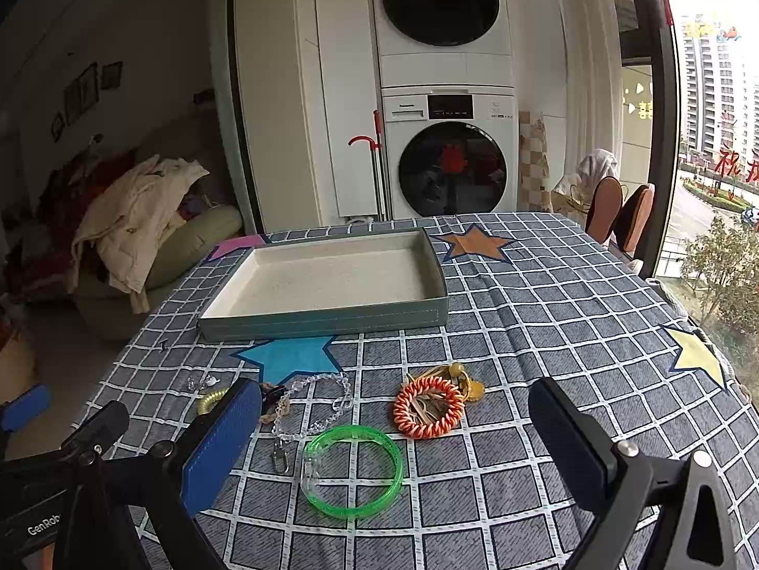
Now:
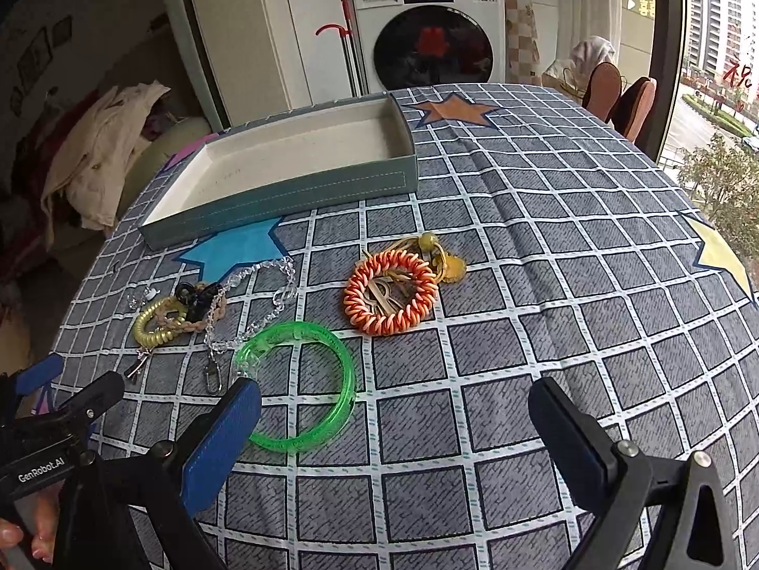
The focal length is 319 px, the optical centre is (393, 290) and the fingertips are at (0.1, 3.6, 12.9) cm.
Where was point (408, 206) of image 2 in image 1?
[439, 338]
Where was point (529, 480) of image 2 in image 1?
[529, 536]
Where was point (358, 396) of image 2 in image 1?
[404, 481]
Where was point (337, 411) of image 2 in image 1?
[388, 491]
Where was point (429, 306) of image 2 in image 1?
[458, 419]
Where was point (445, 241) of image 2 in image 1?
[469, 368]
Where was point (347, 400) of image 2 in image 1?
[399, 482]
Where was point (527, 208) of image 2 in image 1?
[533, 340]
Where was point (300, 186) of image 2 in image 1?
[351, 314]
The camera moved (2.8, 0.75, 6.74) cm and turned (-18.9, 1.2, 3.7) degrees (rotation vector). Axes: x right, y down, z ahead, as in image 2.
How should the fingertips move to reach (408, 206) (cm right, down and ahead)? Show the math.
Match in image 1: (439, 338)
Lens distortion: small
Without the rotation = (439, 338) rotated by (18.9, -1.2, -3.7) degrees = (432, 229)
Parallax in x = 432 - 408 = 24 px
Pixels from centre = 432 - 393 = 39 px
Depth = (focal length * move right - pixels from centre * move ahead) / parallax = (319 * 2.8 - 39 * 6.74) / 24 = (893.2 - 262.86) / 24 = 630.34 / 24 = 26.3 cm
Right of the camera ≈ 1.3 cm
Down from the camera ≈ -7.1 cm
From the fingertips = (right, down, depth) - fingertips = (1.3, -7.1, 26.3) - (0.1, 3.6, 12.9) = (1.2, -10.7, 13.4) cm
Between the fingers? no
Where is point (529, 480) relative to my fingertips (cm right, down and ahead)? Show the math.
Match in image 1: (529, 536)
Lens distortion: too large to triangulate
Depth by eye ≈ 11.9 cm
Right of the camera ≈ 6.4 cm
Down from the camera ≈ 8.8 cm
From the fingertips = (right, down, depth) - fingertips = (6.4, 8.8, 11.9) - (0.1, 3.6, 12.9) = (6.3, 5.2, -1.0) cm
Between the fingers? no
